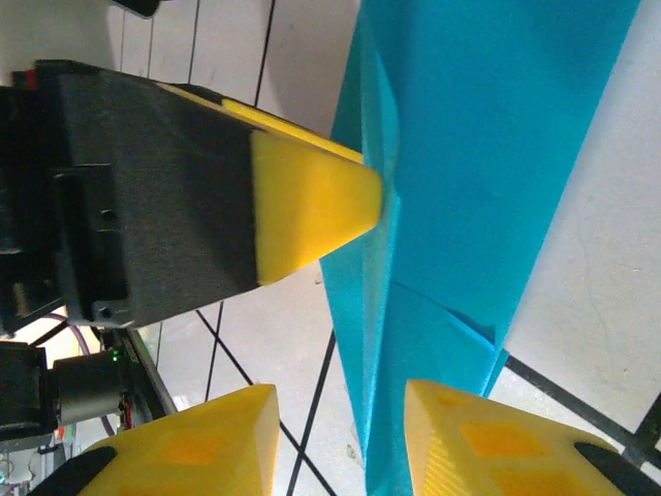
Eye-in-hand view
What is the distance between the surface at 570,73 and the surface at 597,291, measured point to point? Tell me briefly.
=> ~5.3 centimetres
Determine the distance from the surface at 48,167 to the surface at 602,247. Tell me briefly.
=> Somewhere around 13.0 centimetres.
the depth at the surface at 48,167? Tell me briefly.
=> Approximately 9.2 centimetres.
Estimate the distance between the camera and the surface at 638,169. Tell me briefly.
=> Roughly 8.9 centimetres from the viewpoint.
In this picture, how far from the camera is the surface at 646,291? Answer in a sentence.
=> It's roughly 8.9 centimetres from the lens.
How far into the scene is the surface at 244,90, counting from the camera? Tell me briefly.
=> Somewhere near 22.3 centimetres.
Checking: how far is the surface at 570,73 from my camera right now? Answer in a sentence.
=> Its depth is about 9.7 centimetres.
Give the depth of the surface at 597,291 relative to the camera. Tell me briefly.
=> Around 9.6 centimetres.
